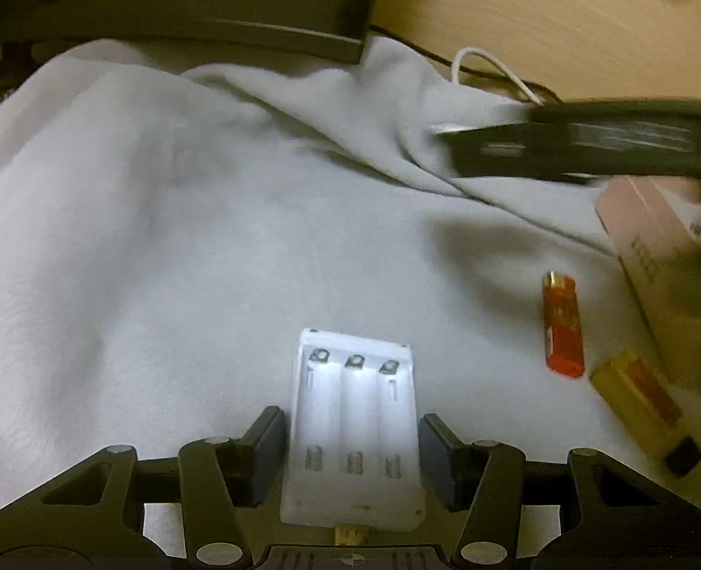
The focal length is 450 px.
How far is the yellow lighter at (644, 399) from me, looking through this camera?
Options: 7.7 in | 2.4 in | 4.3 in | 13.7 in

7.7 in

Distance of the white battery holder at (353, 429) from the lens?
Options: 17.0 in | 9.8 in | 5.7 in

5.7 in

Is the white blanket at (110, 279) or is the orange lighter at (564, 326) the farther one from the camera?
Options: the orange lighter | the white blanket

the orange lighter

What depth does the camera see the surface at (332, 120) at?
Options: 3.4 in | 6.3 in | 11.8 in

11.8 in

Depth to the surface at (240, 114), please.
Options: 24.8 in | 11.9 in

11.9 in

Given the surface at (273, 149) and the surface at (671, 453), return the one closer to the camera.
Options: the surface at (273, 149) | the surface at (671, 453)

the surface at (671, 453)

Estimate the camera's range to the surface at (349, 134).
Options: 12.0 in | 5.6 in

12.0 in

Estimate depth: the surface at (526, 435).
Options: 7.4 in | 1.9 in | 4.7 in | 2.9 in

7.4 in

